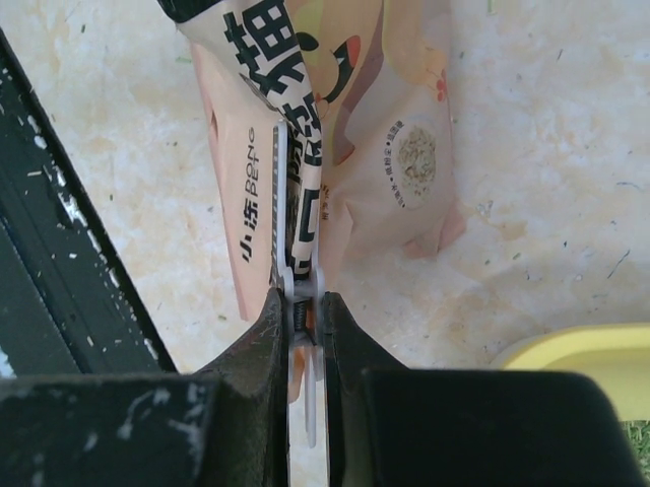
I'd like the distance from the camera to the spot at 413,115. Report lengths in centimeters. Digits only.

23.4

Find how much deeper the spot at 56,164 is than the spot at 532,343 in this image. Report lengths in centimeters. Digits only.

10.9

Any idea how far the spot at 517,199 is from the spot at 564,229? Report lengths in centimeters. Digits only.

3.9

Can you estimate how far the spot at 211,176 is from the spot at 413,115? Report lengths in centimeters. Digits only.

15.8

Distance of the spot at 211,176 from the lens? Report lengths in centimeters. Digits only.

30.5

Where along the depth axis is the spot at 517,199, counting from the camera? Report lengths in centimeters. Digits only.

28.3

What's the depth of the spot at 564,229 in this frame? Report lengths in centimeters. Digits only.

28.1

